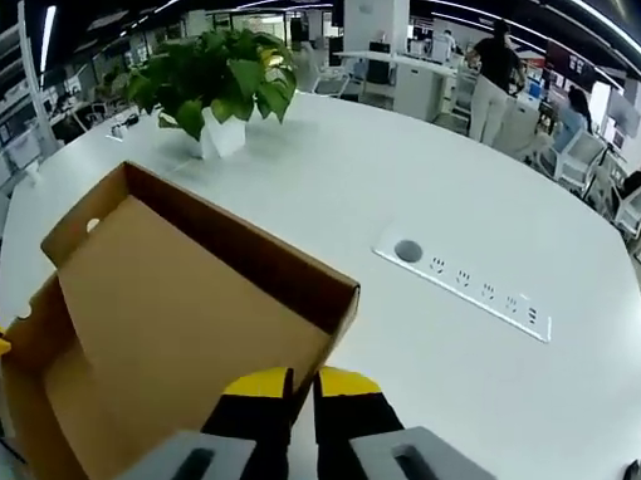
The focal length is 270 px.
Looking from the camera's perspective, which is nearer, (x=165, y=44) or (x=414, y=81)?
(x=165, y=44)

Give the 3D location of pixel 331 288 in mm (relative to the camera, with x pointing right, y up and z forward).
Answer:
(6, -26, 143)

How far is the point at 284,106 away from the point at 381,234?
30.9 cm

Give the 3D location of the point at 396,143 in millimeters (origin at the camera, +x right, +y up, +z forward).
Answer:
(186, 233, 595)

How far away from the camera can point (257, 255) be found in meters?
0.167

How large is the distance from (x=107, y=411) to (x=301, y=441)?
164 millimetres

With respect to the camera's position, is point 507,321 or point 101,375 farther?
point 507,321

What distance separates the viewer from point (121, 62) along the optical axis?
11.794ft

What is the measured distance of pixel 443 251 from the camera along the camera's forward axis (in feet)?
1.151

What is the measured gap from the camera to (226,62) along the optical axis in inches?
14.75

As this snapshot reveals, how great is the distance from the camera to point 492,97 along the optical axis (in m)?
1.713

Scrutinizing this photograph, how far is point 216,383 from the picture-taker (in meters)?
0.132

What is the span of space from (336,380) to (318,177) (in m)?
0.416

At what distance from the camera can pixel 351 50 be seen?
13.685 ft

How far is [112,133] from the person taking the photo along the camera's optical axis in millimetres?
777

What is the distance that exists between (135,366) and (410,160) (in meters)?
0.581

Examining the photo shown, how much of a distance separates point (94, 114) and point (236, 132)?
208.26 inches

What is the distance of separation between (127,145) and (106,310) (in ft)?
2.558

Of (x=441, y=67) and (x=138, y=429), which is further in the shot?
(x=441, y=67)

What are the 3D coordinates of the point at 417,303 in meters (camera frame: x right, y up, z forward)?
(0.116, -0.074, 0.293)

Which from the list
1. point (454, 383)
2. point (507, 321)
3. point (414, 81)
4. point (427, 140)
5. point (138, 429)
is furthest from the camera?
point (414, 81)

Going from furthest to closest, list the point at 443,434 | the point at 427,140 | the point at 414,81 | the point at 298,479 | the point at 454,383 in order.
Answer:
the point at 414,81 → the point at 427,140 → the point at 454,383 → the point at 443,434 → the point at 298,479

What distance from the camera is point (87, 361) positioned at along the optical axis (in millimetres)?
129
